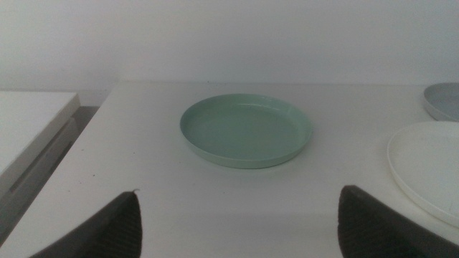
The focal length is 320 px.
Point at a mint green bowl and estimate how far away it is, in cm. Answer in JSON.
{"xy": [246, 130], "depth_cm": 47.7}
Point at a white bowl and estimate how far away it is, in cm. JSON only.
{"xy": [431, 168], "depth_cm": 40.6}
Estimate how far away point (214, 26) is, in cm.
58.1
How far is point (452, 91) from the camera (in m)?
0.615
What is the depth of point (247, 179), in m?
0.388
